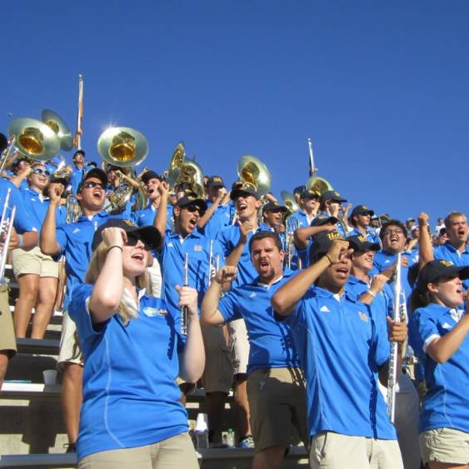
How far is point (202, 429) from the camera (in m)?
5.152
